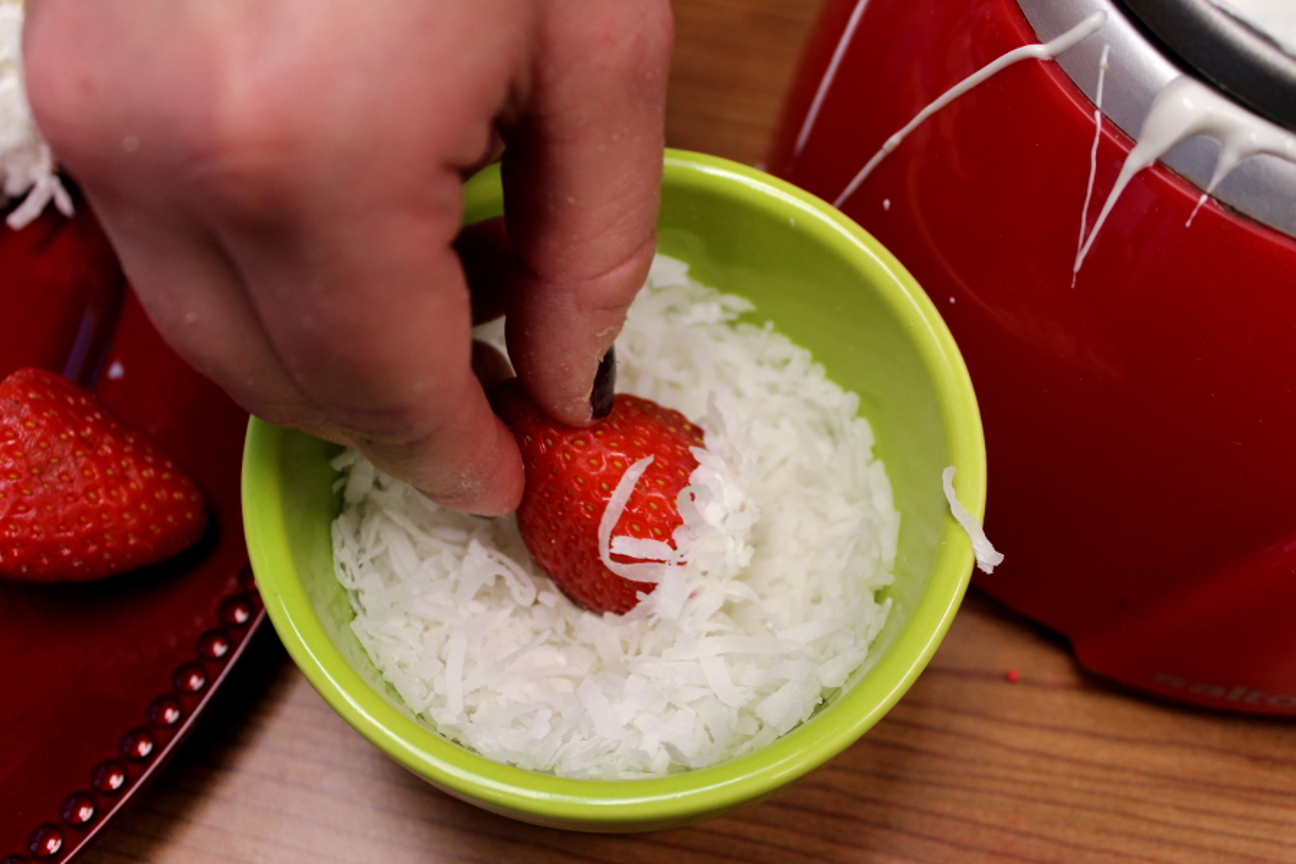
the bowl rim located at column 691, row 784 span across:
4 inches
